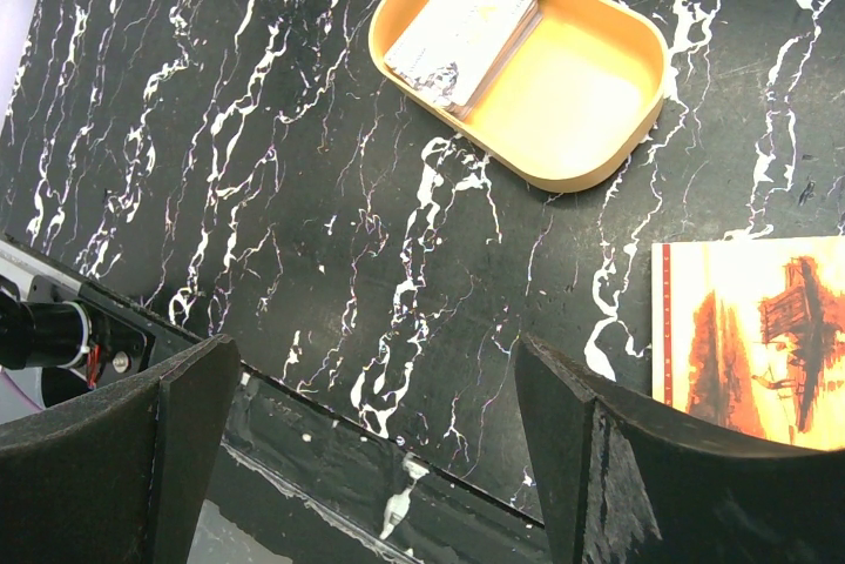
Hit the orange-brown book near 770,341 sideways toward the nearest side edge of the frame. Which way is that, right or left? right
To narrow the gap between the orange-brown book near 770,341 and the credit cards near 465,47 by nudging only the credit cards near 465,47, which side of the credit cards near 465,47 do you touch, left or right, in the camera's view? left
